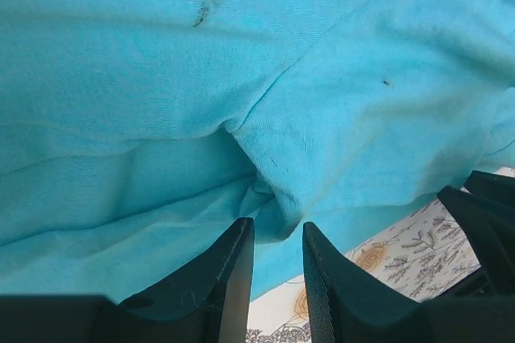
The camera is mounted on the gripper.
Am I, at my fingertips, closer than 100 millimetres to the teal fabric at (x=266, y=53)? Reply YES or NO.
YES
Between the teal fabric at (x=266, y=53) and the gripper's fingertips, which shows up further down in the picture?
the gripper's fingertips
